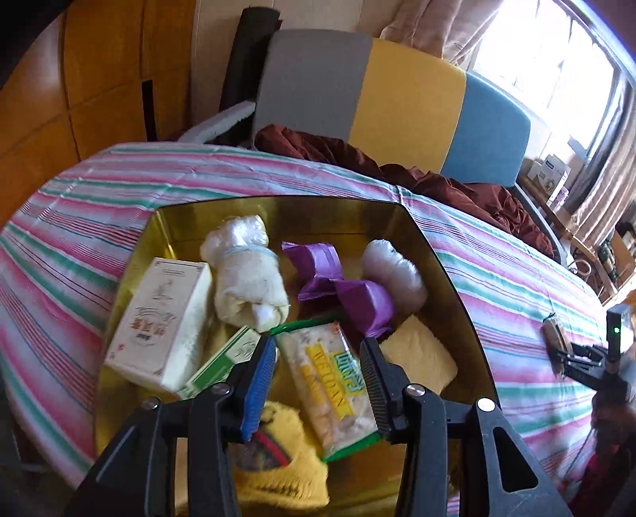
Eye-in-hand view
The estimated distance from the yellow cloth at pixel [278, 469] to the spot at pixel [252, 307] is 10.9 cm.
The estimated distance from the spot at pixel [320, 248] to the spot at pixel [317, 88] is 79.7 cm.
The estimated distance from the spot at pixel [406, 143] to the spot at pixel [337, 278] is 80.0 cm.
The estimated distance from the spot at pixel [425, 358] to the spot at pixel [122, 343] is 21.3 cm.
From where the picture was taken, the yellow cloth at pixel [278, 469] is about 9.7 cm away.
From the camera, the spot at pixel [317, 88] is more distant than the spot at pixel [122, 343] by 56.0 cm.
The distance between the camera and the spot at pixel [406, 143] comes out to 75.5 cm.
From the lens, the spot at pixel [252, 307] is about 16.9 cm away.
